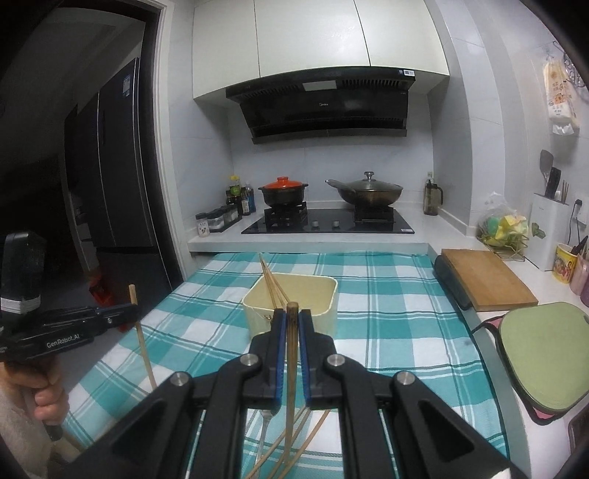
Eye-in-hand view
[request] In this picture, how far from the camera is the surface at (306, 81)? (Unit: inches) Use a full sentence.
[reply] The distance from the camera to the surface at (306, 81) is 30.6 inches.
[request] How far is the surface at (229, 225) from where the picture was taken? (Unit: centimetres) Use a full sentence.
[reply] The z-distance from the camera to the surface at (229, 225) is 115.4 centimetres.
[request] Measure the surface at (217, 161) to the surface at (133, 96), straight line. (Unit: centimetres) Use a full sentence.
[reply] The Euclidean distance from the surface at (217, 161) to the surface at (133, 96) measures 64.5 centimetres.
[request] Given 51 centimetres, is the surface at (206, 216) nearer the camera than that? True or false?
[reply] false
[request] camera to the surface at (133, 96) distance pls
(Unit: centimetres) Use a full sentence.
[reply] The surface at (133, 96) has a depth from the camera of 68.1 centimetres.
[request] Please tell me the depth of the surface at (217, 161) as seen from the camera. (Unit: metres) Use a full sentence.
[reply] The surface at (217, 161) appears at a camera distance of 1.191 metres.
